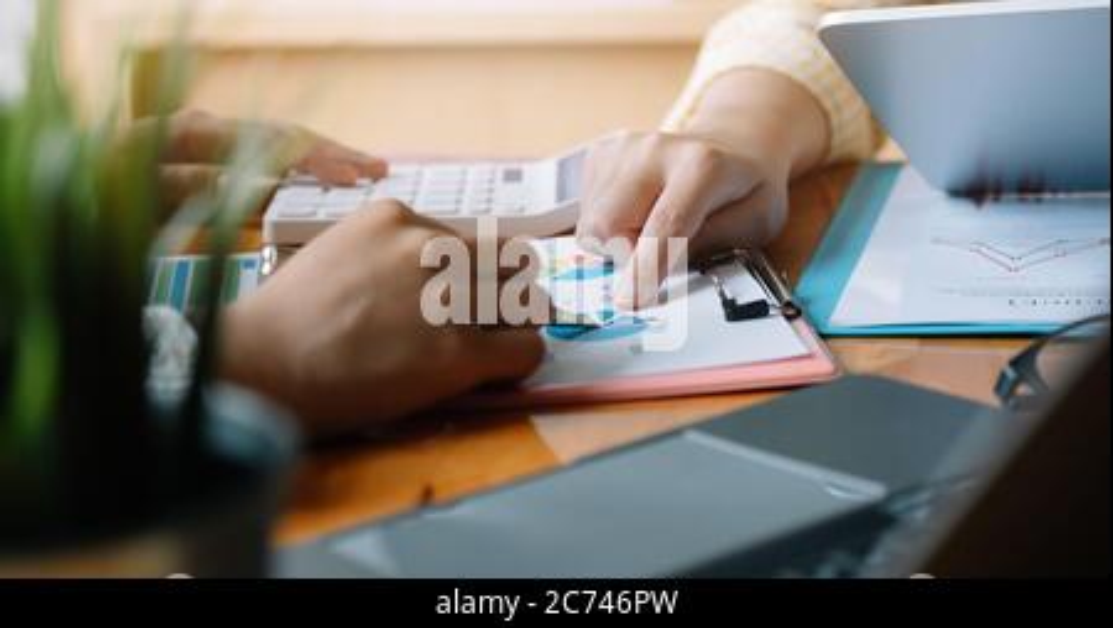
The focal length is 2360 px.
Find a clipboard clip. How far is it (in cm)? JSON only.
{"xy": [760, 275], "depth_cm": 103.4}
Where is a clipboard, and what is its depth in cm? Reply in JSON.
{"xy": [609, 389], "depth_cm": 90.6}
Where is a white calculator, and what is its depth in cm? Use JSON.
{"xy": [441, 199], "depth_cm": 119.2}
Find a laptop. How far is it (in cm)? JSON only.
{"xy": [782, 495], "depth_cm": 80.4}
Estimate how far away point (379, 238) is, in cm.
92.2
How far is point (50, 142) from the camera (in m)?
0.610
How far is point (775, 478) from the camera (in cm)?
81.6
